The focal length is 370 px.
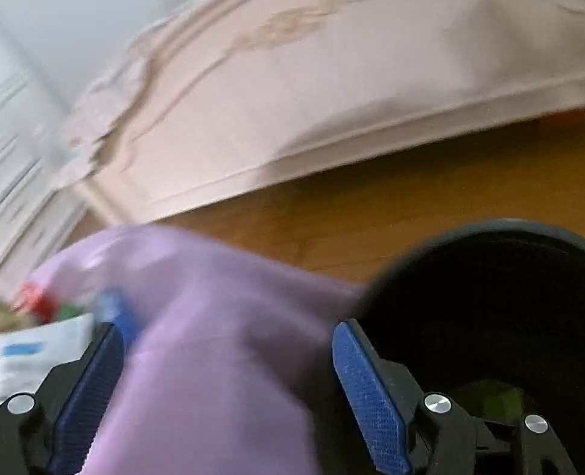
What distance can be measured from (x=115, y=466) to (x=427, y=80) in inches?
35.58

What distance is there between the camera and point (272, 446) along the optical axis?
17.8cm

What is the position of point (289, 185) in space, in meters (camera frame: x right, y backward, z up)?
(-0.010, -1.340, 0.188)

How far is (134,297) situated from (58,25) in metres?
2.848

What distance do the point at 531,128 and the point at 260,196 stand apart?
983 millimetres

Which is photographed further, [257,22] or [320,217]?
[320,217]

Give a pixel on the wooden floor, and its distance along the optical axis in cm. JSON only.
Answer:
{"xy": [464, 199], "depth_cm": 90.9}

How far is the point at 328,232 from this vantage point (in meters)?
1.069

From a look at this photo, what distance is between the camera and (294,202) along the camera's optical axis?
1.245 metres

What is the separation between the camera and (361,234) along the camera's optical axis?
1004mm

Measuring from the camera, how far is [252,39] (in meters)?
0.781

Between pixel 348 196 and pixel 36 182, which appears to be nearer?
pixel 348 196

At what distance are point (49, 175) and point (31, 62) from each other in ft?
3.068

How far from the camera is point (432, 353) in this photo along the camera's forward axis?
389 mm

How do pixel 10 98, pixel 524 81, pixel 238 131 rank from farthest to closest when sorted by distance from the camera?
pixel 10 98
pixel 238 131
pixel 524 81

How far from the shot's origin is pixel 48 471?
2.14 inches

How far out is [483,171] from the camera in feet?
3.061

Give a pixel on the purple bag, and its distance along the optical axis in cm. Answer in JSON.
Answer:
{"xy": [210, 410], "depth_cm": 17.7}

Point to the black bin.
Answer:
(554, 295)

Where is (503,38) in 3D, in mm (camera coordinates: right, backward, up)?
(501, -658, 437)
